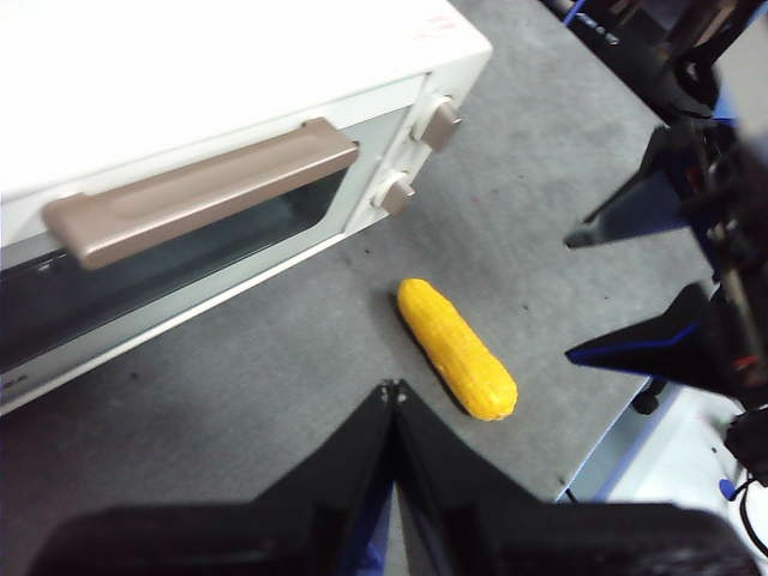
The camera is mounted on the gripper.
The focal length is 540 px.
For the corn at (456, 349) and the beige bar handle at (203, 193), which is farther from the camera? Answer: corn
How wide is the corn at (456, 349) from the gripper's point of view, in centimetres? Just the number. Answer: 4.4
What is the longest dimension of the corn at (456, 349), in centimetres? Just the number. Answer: 13.8
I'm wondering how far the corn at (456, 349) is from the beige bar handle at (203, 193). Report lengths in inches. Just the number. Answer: 10.3
